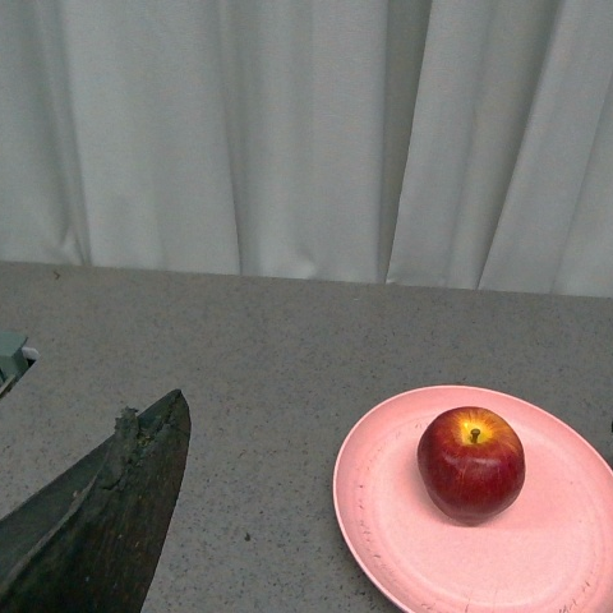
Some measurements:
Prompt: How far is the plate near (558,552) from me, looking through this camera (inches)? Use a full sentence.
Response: The camera sees the plate near (558,552) at a depth of 14.7 in.

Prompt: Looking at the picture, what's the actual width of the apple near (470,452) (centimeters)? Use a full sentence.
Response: From the image, the width of the apple near (470,452) is estimated at 7.6 cm.

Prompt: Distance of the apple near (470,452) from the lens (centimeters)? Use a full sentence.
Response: In camera coordinates, the apple near (470,452) has a depth of 35.7 cm.

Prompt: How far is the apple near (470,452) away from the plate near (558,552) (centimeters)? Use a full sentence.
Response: The direct distance between the apple near (470,452) and the plate near (558,552) works out to 10.6 cm.

